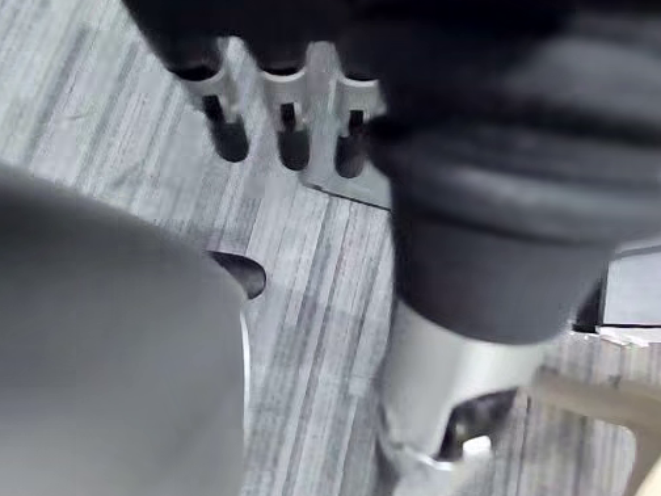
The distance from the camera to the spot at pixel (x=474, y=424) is 7.4 centimetres.
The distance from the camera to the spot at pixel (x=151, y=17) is 8.0 centimetres.
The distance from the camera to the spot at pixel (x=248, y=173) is 60.9 centimetres.
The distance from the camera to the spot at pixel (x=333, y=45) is 6.6 centimetres.
